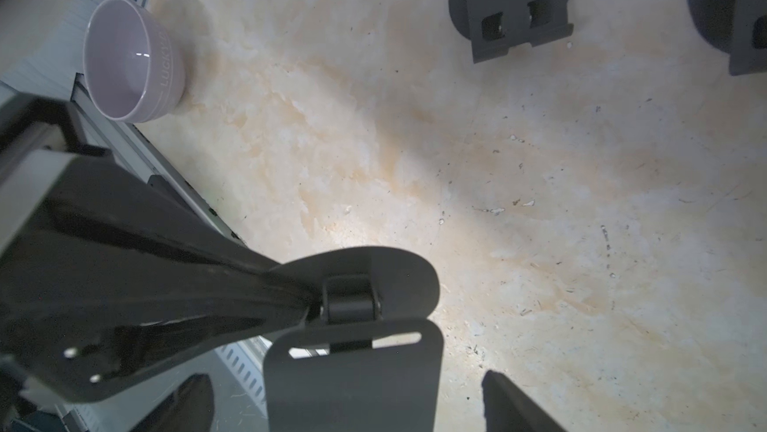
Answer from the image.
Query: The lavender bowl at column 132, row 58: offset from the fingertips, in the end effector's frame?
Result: 26.1cm left, 8.2cm up, 32.7cm forward
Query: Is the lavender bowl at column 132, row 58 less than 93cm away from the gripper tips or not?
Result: yes
